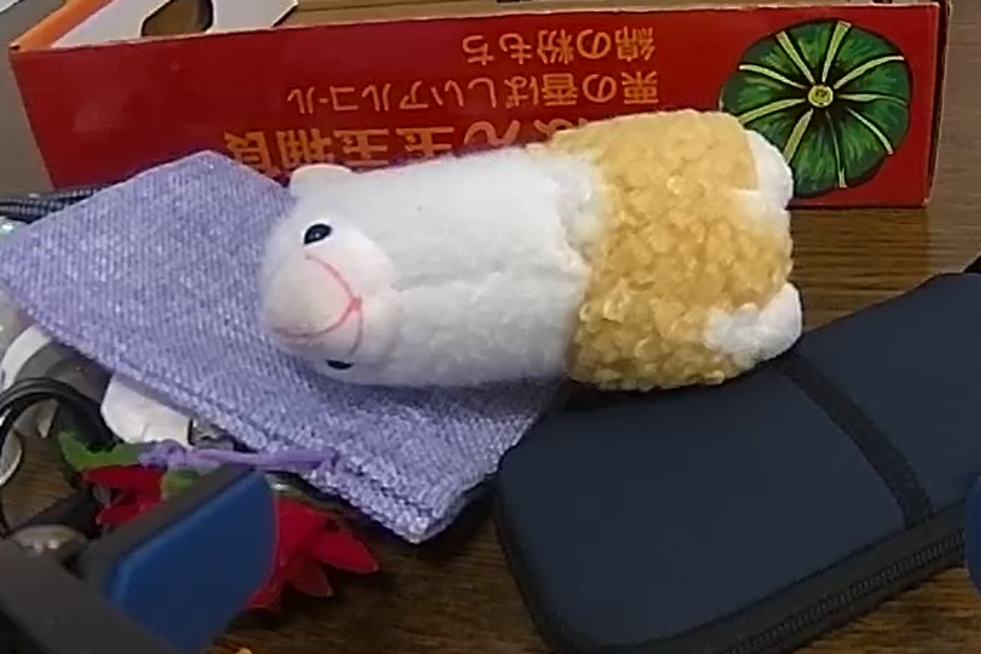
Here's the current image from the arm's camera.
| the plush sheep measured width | 4.8 centimeters |
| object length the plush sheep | 11.0 centimeters |
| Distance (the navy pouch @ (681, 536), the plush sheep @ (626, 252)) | 5.7 centimeters |
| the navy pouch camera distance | 19.6 centimeters |
